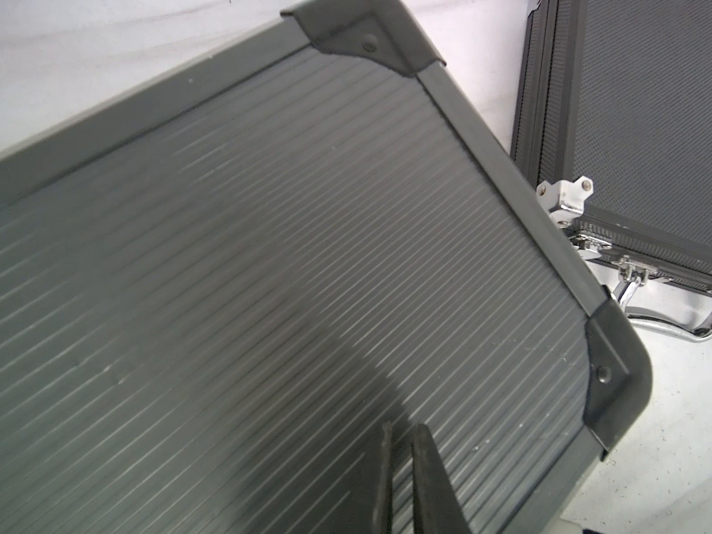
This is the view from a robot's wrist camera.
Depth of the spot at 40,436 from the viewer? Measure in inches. Close to 3.6 in.
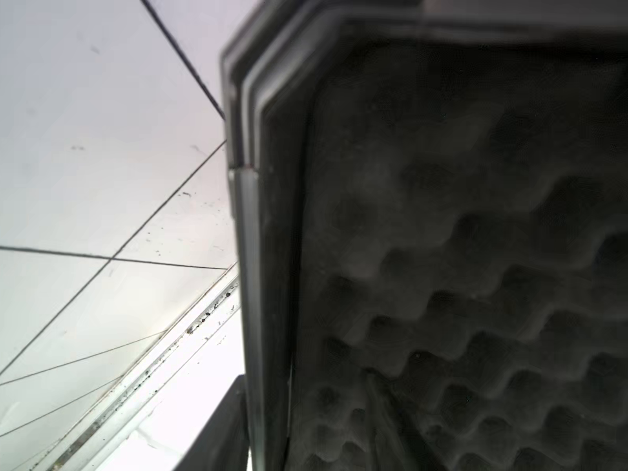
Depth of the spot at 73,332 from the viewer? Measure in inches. Close to 5.4 in.
